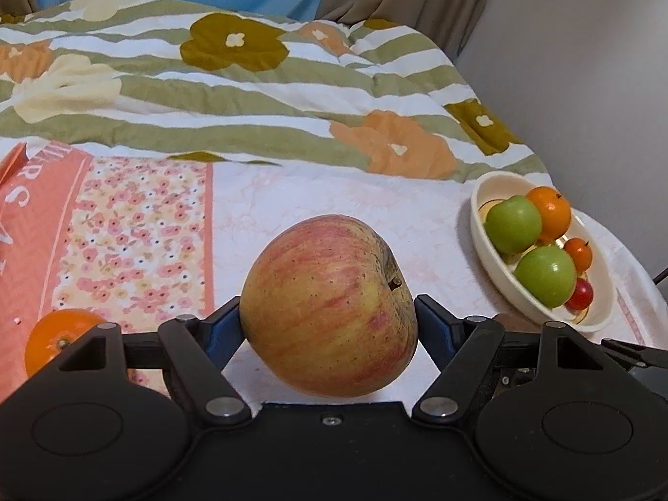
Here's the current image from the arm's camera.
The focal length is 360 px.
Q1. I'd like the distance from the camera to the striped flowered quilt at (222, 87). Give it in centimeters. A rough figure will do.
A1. about 68 cm

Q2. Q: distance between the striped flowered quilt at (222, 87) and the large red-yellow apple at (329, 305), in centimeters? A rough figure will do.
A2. about 68 cm

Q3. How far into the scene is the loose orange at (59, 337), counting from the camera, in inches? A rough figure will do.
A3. about 5 in

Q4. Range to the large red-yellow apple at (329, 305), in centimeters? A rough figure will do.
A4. about 11 cm

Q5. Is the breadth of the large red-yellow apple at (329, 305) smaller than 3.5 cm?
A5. nope

